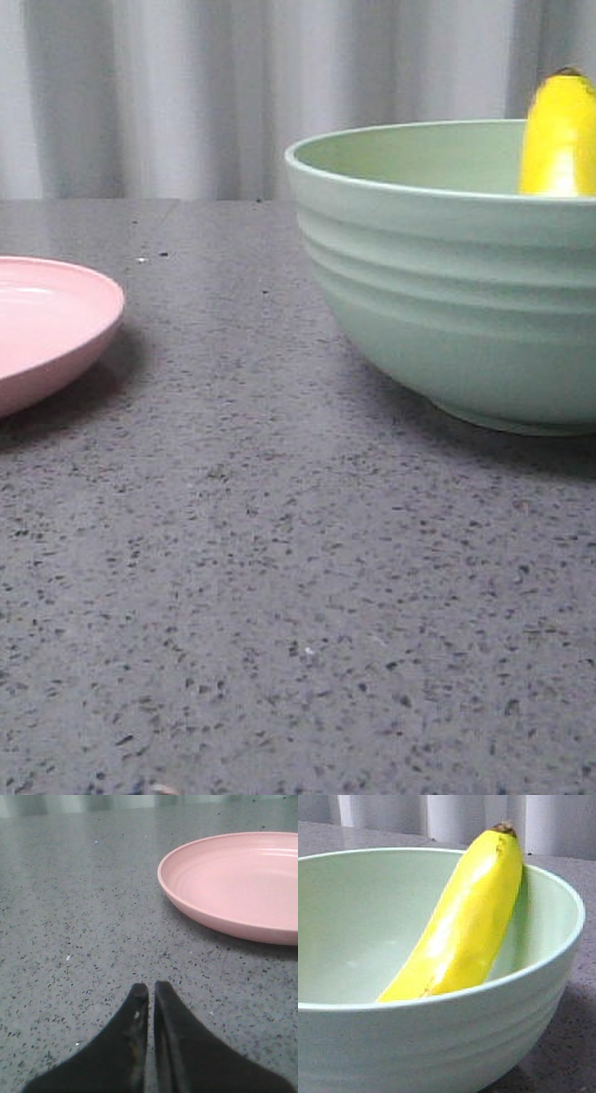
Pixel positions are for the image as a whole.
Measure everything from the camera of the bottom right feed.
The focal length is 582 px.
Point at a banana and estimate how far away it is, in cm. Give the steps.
Pixel: (463, 920)
Edge pixels: (435, 909), (500, 947)
Size in the image = √((500 - 435)² + (947 - 909)²) = 75 px
Real size ≈ 4.2 cm
Depth = focal length × real size / size in the image = 582 × 4.2 / 75 = 32.6 cm
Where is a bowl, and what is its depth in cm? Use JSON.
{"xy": [367, 1047], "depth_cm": 21.6}
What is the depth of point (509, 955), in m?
0.354
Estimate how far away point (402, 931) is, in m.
0.380
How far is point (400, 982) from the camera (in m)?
0.312
